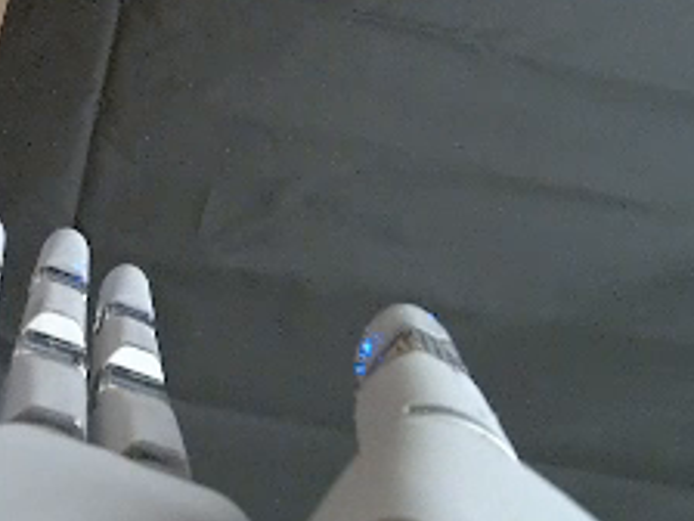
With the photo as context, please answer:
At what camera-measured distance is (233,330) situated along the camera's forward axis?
0.52 m

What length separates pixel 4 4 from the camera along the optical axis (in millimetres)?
433

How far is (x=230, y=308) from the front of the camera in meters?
0.51

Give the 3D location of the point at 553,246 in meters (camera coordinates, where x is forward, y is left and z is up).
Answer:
(0.614, -0.144, 0.010)

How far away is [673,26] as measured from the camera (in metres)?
0.66

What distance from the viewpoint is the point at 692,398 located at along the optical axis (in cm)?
65.9

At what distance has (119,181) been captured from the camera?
487 mm

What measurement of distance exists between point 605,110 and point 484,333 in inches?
7.42

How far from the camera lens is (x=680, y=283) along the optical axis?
0.66 m

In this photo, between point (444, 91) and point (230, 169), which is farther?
point (444, 91)

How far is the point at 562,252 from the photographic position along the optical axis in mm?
617

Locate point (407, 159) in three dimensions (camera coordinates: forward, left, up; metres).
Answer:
(0.571, -0.037, 0.071)

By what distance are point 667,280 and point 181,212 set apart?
38.7 cm

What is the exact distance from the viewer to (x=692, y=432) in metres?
0.66

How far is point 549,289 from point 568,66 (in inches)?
6.35

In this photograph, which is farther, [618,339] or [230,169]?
[618,339]

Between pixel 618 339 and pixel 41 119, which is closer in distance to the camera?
pixel 41 119

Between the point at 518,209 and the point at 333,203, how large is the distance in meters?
0.15

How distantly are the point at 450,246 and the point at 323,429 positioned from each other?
16.2cm

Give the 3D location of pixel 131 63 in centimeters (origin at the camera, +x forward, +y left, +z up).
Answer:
(49.7, 16.0, 13.8)

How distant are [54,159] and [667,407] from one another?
0.51 meters
